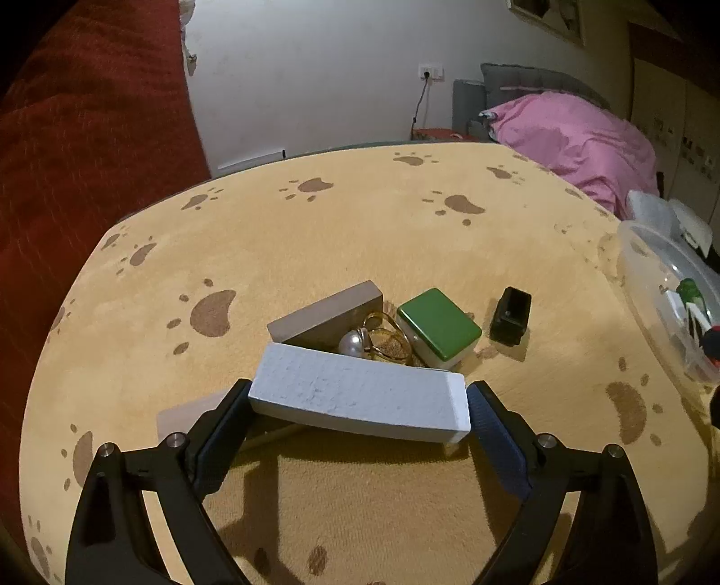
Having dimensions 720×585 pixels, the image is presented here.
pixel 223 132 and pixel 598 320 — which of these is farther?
pixel 223 132

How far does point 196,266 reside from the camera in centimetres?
21.4

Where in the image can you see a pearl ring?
(360,344)

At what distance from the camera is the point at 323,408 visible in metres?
0.098

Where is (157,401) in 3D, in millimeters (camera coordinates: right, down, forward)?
(-124, 59, 129)

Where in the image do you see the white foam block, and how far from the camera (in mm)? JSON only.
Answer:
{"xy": [360, 398], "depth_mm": 102}

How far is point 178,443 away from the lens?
2.58 inches

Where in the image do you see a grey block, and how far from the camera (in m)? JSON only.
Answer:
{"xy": [324, 317], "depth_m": 0.133}

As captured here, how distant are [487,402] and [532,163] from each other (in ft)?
1.594

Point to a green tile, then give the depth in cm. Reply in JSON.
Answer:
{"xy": [439, 326], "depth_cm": 13.6}

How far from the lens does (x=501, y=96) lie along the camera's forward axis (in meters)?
1.163

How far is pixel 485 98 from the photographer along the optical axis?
1253mm

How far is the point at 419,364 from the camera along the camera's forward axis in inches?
5.54

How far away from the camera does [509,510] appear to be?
0.086 meters

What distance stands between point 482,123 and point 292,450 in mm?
1799

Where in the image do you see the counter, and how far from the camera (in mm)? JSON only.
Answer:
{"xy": [360, 225], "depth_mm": 234}

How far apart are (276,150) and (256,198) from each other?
53.96 inches

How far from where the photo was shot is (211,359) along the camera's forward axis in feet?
0.494

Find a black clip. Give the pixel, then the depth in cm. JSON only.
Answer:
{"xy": [511, 315], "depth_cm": 13.4}

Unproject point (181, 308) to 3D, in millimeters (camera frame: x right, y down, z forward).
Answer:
(-138, 2, 181)

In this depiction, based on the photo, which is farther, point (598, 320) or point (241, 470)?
point (598, 320)

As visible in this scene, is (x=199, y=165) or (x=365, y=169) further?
(x=199, y=165)

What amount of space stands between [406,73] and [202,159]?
1255 millimetres
